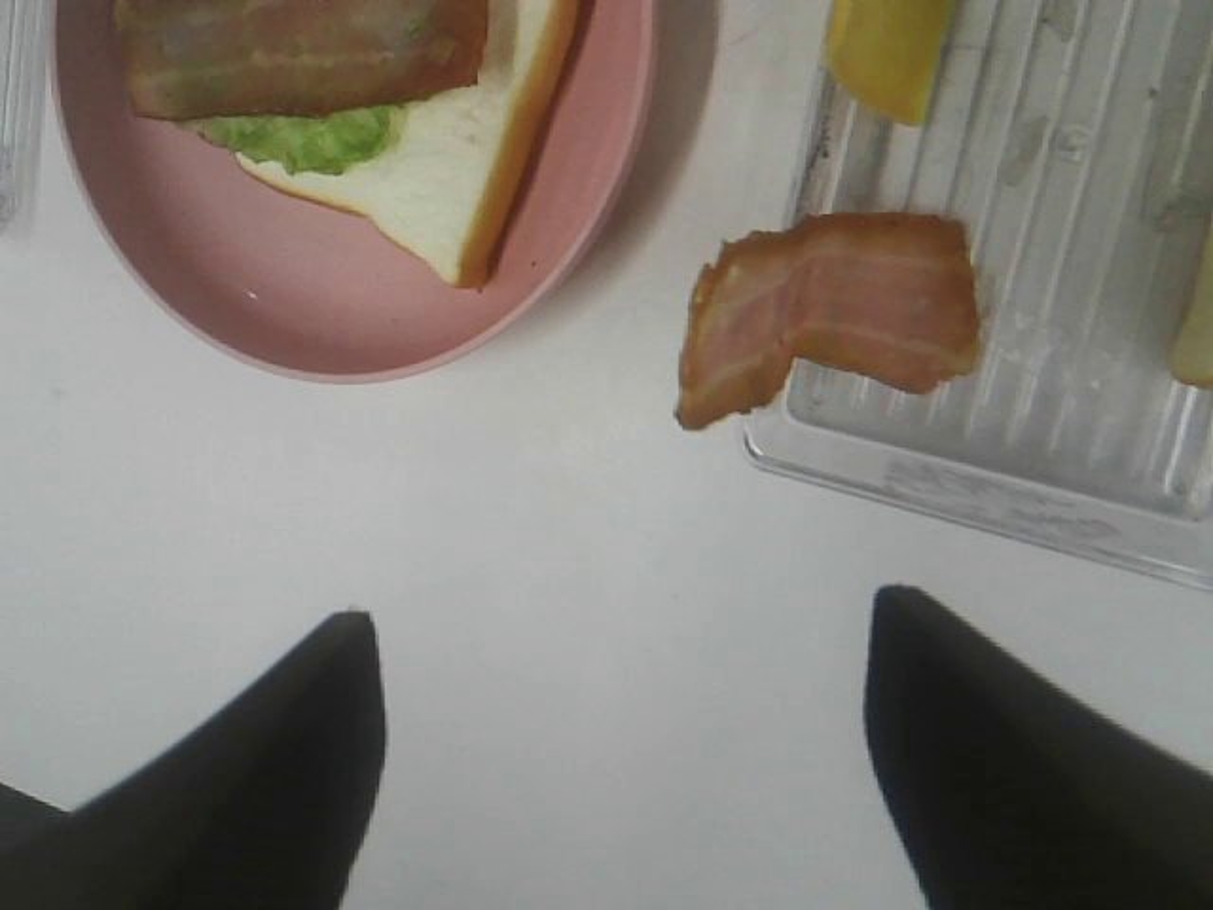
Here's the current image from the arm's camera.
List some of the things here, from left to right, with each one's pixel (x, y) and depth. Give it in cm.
clear plastic tray: [14, 54]; 35.8 cm
bacon slice: [182, 59]; 29.8 cm
pink plate: [277, 281]; 32.8 cm
green lettuce leaf: [343, 139]; 29.3 cm
white bread slice: [446, 190]; 28.7 cm
yellow food piece: [886, 54]; 24.6 cm
bacon slice: [887, 298]; 26.7 cm
clear plastic tray: [1071, 141]; 26.1 cm
yellow food piece: [1193, 349]; 24.3 cm

